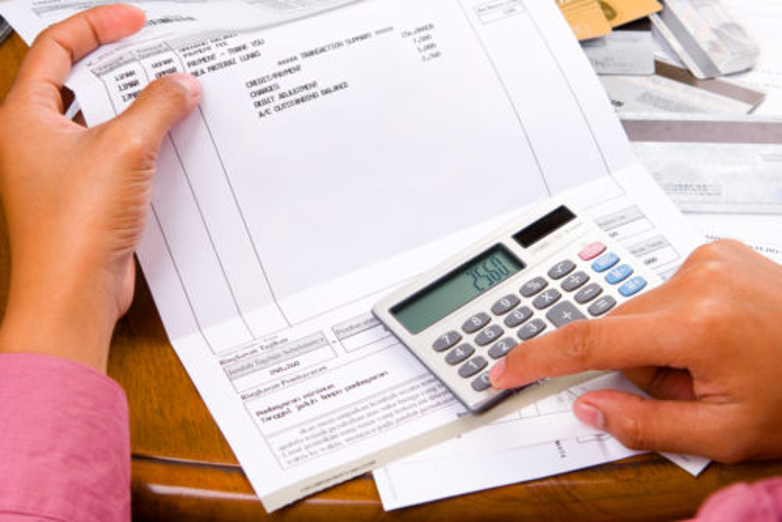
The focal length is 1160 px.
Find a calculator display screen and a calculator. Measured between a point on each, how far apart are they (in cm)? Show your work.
Calculator display screen: pixel (457, 289), depth ≈ 51.9 cm
Calculator: pixel (510, 294), depth ≈ 51.5 cm
Offset in the image plane ≈ 2.4 cm
Depth offset = 51.9 − 51.5 = 0.4 cm
Straight-line distance = √(offset in the image plane² + depth offset²) = √(2.4² + 0.4²) = 2.4 cm
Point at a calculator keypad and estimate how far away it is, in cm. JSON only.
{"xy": [538, 308], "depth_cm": 51.1}
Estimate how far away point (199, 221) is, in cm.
52.6
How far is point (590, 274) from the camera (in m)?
0.520
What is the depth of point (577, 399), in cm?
48.5
